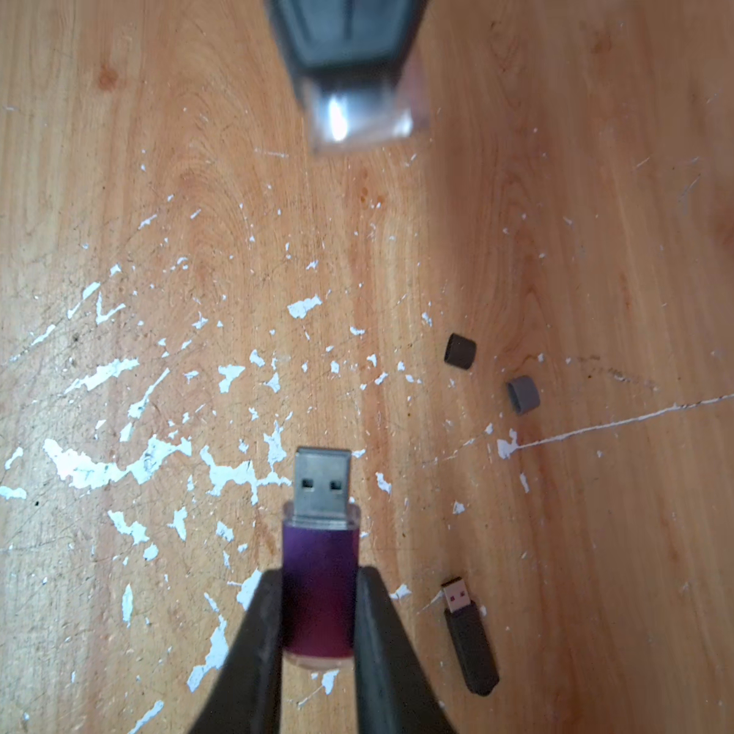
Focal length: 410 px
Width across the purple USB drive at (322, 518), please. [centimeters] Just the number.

1.7

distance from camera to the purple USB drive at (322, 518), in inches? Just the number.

3.6

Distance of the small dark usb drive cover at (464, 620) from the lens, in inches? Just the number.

8.5

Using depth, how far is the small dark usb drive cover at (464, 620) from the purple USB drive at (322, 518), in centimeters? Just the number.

17.3

